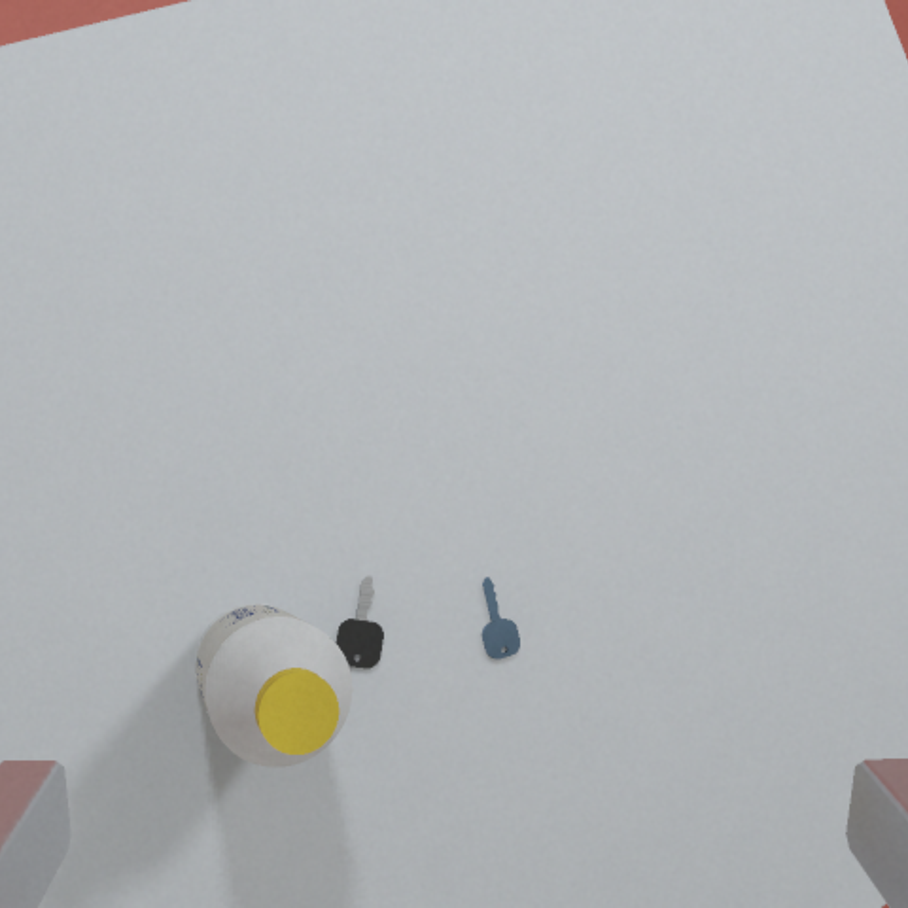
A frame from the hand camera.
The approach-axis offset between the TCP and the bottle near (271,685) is 9.0 inches.
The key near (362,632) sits 16.8 inches from the gripper's fingertips.
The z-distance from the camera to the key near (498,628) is 21.3 inches.
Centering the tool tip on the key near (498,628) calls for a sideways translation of 1.8 inches right.
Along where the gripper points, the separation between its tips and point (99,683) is 13.9 inches.
